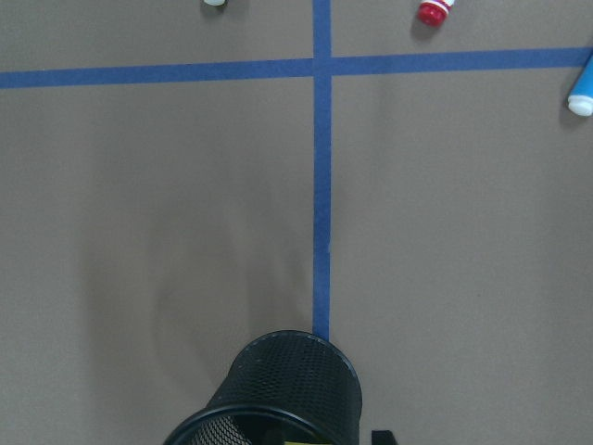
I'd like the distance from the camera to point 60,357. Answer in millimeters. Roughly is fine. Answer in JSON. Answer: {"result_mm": 279}
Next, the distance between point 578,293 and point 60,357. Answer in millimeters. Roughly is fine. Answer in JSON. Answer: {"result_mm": 315}
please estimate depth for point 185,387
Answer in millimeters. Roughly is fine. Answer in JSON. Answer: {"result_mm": 269}
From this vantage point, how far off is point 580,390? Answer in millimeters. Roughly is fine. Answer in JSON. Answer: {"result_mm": 239}
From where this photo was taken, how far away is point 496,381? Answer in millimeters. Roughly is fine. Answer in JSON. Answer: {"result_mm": 244}
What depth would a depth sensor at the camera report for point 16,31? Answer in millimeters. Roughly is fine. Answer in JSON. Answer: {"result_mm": 265}
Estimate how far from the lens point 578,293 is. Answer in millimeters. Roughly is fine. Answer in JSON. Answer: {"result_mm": 235}
